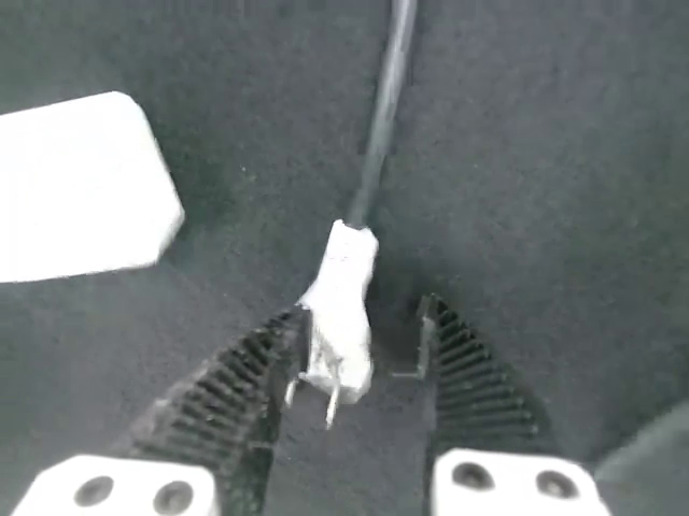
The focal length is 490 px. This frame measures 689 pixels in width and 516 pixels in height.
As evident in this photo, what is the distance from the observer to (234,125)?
0.327 ft

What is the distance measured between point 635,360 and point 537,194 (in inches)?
2.19

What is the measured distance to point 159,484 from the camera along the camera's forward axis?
0.073 metres

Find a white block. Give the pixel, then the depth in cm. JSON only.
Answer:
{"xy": [81, 188], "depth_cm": 9.0}

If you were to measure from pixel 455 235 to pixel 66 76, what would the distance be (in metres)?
0.087

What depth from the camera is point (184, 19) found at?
0.091 meters

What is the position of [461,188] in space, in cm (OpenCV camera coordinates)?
(2.6, -1.3, 10.4)

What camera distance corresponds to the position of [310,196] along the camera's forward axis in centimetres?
10.7

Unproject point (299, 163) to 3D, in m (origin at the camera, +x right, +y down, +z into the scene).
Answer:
(-0.008, -0.018, 0.103)

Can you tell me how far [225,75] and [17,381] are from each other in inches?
4.31

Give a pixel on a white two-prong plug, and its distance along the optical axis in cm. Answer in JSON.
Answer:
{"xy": [341, 301], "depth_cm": 11.1}

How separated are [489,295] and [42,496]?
0.310 ft

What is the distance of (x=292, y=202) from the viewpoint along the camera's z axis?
0.108 metres

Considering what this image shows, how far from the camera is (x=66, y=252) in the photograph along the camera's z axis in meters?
0.094

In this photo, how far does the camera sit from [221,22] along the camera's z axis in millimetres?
91

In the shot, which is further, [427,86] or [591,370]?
[591,370]

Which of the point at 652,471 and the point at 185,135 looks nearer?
the point at 185,135

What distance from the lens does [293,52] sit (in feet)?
0.303
